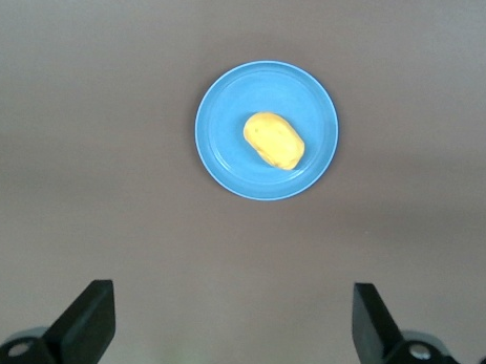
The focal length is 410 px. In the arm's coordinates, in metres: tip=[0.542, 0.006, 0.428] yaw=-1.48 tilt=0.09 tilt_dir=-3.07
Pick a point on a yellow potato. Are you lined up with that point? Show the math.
Yellow potato: pixel (269, 132)
Where the gripper would land: (253, 129)
Offset right in the picture ≈ 0.021 m
Offset up in the picture ≈ -0.004 m
Picture right, in the arm's axes = (cos(yaw), sin(yaw)) = (cos(-1.48), sin(-1.48)) = (0.091, -0.996)
Picture up, in the arm's axes = (-sin(yaw), cos(yaw)) = (0.996, 0.091)
Move = offset right · picture right + offset up · picture up = 0.021 · (0.091, -0.996) + (-0.004) · (0.996, 0.091) = (-0.002, -0.021) m
Target = tip + move = (0.542, 0.006) + (-0.002, -0.021) = (0.540, -0.015) m
Distance to move = √((-0.002)² + (-0.021)²) = 0.021 m
Lined up (within 0.02 m)? 0.021 ≥ 0.02, so no
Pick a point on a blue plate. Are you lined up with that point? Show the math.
Blue plate: pixel (262, 85)
Where the gripper would land: (253, 129)
Offset right in the picture ≈ 0.013 m
Offset up in the picture ≈ 0.056 m
Picture right, in the arm's axes = (cos(yaw), sin(yaw)) = (cos(-1.48), sin(-1.48)) = (0.091, -0.996)
Picture up, in the arm's axes = (-sin(yaw), cos(yaw)) = (0.996, 0.091)
Move = offset right · picture right + offset up · picture up = 0.013 · (0.091, -0.996) + 0.056 · (0.996, 0.091) = (0.057, -0.008) m
Target = tip + move = (0.542, 0.006) + (0.057, -0.008) = (0.599, -0.002) m
Distance to move = √(0.057² + (-0.008)²) = 0.058 m
Lined up (within 0.02 m)? 0.058 ≥ 0.02, so no
